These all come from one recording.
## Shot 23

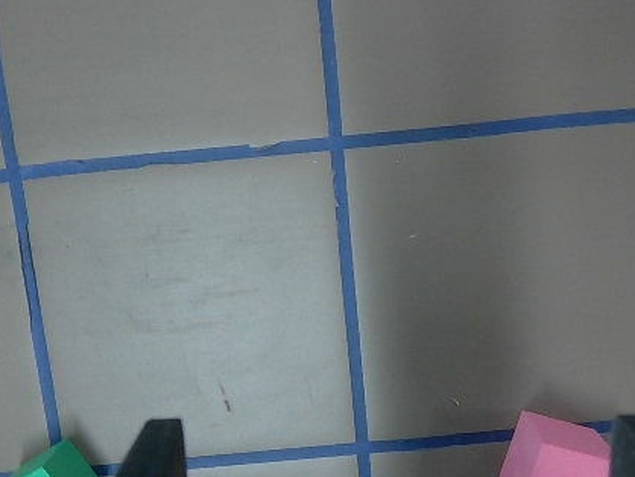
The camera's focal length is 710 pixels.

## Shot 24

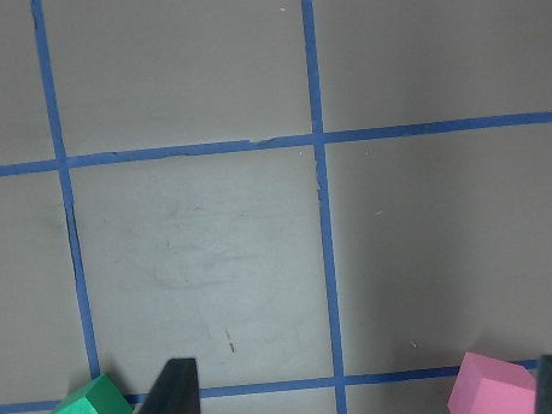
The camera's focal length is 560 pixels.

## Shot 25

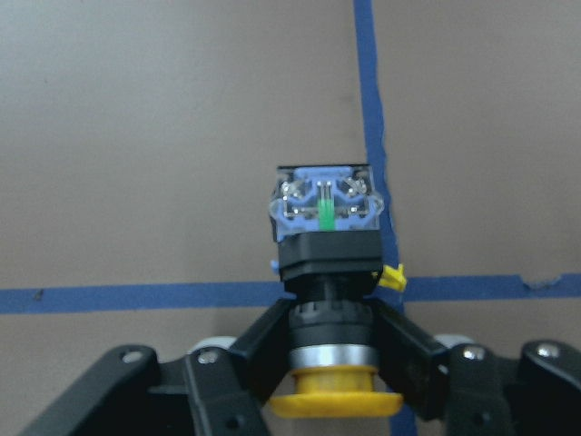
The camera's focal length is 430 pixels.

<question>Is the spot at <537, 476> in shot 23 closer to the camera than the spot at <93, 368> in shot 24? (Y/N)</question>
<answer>Y</answer>
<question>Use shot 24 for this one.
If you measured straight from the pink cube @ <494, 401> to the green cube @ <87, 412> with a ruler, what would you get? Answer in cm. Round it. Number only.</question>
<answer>36</answer>
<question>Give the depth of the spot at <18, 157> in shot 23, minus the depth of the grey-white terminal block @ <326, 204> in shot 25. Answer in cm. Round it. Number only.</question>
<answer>39</answer>
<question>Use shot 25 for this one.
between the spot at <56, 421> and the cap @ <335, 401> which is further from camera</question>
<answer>cap @ <335, 401></answer>
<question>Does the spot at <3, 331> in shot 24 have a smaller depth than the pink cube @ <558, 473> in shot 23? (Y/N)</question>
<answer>N</answer>
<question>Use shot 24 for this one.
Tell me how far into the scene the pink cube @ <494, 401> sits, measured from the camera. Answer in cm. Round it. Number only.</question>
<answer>47</answer>
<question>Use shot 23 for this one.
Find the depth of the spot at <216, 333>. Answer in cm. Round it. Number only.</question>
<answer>54</answer>
